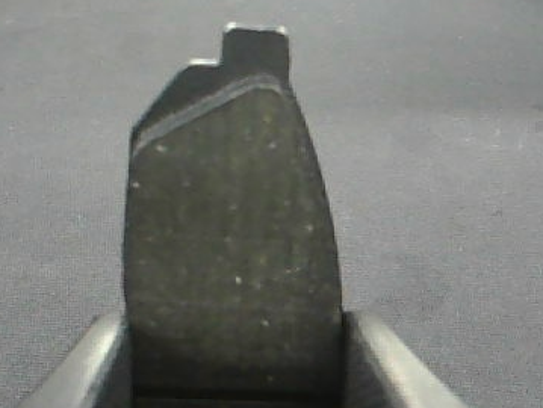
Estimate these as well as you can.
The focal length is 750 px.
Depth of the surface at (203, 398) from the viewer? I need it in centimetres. 12 cm
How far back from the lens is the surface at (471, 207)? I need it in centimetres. 55 cm
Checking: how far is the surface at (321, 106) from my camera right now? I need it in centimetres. 66 cm
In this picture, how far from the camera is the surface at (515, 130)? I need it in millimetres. 623 mm
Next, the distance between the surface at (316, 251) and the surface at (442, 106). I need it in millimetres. 565 mm
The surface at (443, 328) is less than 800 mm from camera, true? yes
